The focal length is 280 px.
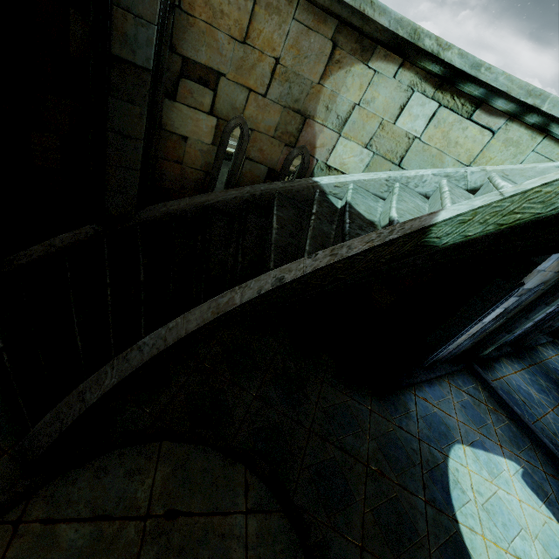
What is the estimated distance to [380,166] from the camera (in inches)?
156

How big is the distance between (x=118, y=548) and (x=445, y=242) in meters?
3.65

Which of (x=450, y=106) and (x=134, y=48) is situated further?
(x=450, y=106)

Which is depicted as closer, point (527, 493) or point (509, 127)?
point (509, 127)

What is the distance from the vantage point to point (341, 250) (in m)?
1.97

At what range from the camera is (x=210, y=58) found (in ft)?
10.7

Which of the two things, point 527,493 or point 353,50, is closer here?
point 353,50

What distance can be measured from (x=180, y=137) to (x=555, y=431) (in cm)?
987

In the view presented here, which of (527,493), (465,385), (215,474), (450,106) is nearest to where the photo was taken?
(215,474)

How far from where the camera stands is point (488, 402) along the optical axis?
20.7 feet

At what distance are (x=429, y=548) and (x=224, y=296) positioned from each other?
165 inches

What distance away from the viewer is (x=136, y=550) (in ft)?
8.27

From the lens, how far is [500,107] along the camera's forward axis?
318 cm

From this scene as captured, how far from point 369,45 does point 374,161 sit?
1.29 metres

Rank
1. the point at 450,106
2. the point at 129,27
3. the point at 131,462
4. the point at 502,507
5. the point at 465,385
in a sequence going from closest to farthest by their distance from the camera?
the point at 129,27, the point at 131,462, the point at 450,106, the point at 502,507, the point at 465,385

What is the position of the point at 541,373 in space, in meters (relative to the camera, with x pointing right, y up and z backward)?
(7.89, -2.83, -8.43)

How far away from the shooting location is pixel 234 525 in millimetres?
2928

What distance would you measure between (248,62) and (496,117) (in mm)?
3010

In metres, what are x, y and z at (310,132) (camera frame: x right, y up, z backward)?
(0.43, 2.04, -3.88)

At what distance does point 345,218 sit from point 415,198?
111 centimetres

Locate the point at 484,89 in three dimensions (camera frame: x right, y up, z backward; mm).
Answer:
(2330, 2161, -3180)

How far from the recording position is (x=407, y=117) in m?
3.59

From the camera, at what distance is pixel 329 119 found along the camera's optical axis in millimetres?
3768
